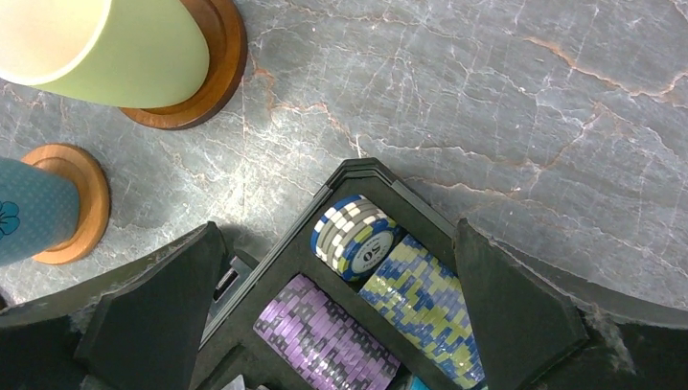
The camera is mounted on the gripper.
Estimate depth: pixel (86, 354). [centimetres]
Depth: 7.0 centimetres.

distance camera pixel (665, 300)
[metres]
Estimated at 0.229 metres.

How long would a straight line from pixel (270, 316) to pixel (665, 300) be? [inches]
8.5 inches or so.

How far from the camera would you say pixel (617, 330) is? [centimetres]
Somewhere near 6.3 centimetres.

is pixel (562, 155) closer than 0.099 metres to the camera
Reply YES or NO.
NO

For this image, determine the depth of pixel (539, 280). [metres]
Somewhere near 0.092 metres.

